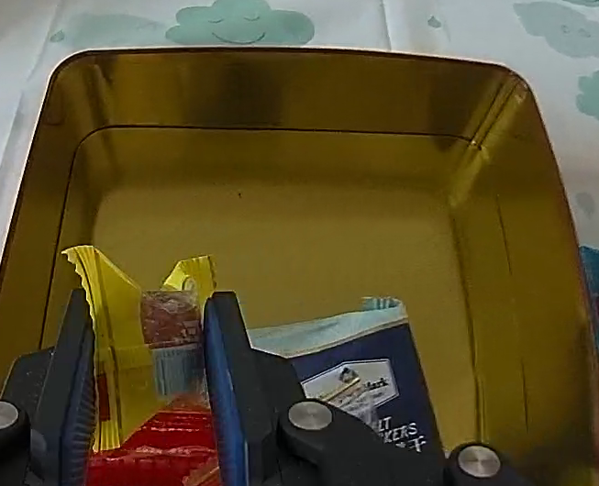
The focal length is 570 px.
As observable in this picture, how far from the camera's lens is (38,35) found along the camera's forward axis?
0.24m

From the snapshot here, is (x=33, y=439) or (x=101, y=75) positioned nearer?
(x=33, y=439)

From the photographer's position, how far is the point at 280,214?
21.6cm

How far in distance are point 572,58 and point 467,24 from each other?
6.5 centimetres

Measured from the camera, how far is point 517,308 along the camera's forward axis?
0.684 ft

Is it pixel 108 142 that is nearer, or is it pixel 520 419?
pixel 520 419

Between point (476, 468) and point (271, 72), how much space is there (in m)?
0.15

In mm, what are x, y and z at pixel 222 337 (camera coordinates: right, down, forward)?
(-14, 17, 102)

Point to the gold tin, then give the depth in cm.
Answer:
(305, 101), 21.0 cm

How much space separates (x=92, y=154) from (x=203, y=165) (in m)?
0.04

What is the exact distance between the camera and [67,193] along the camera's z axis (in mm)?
197

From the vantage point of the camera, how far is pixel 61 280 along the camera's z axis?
7.40 inches

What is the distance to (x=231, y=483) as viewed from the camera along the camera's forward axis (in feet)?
0.26

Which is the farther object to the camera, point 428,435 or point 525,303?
point 525,303

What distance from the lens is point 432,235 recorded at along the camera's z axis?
22.2cm

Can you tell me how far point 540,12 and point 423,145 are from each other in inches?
5.41

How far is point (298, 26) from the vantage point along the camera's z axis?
0.850 feet

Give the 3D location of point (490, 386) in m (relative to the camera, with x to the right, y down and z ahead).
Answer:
(0.073, 0.054, 0.199)
